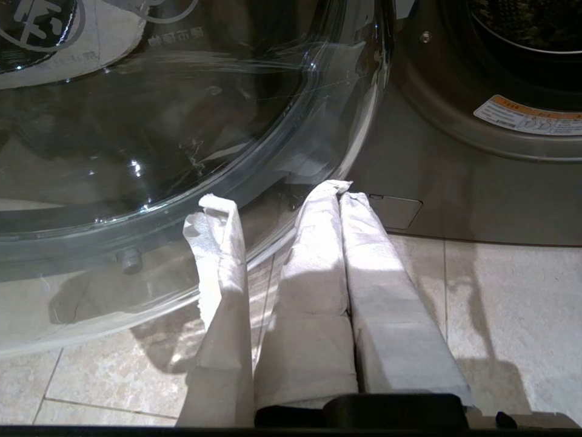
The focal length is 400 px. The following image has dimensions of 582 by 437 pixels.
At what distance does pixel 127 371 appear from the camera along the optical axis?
674mm

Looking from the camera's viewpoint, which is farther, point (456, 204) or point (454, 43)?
point (456, 204)

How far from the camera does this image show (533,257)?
77.2 centimetres

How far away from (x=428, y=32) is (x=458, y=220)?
1.233ft

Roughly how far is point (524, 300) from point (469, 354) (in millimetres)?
157

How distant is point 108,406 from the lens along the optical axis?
648 mm

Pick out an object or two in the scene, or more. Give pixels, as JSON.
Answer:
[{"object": "door glass", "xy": [96, 151]}]

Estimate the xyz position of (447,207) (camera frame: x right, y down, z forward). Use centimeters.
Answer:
(26.7, -1.9, 67.1)

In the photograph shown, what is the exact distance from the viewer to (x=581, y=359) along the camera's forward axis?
0.68m

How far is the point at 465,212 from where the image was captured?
2.219ft

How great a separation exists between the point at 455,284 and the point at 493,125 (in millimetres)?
336

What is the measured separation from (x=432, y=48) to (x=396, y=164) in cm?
18.2

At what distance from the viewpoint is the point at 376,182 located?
2.091 feet

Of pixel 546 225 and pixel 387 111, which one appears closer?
pixel 387 111

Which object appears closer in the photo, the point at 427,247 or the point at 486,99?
the point at 486,99

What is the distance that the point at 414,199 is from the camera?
2.169 ft

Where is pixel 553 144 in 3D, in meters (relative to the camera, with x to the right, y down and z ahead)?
(0.359, -0.102, 0.530)

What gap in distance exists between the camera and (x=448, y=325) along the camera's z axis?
70.8 cm
